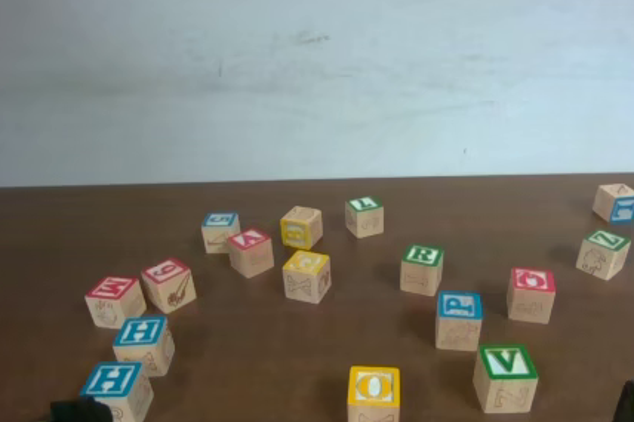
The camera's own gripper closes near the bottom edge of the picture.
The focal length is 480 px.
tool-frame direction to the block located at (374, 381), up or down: down
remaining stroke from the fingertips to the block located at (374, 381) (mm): 155
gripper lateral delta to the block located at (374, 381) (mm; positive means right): +17
